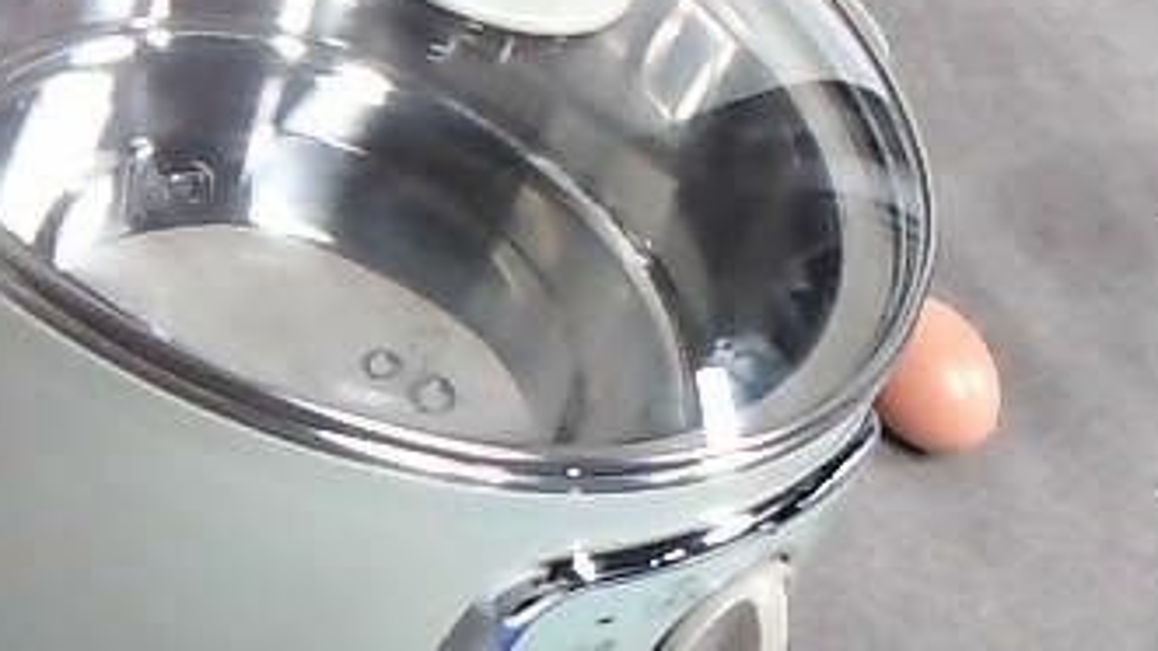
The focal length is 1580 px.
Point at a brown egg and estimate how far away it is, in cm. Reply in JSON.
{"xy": [946, 397], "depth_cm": 53.0}
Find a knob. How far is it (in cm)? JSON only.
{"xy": [729, 642], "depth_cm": 33.7}
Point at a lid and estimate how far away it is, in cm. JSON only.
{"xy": [627, 194], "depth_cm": 42.9}
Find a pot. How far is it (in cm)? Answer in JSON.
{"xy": [309, 316], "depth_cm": 44.1}
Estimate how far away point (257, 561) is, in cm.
27.7
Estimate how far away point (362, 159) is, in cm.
43.5
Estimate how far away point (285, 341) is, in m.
0.432
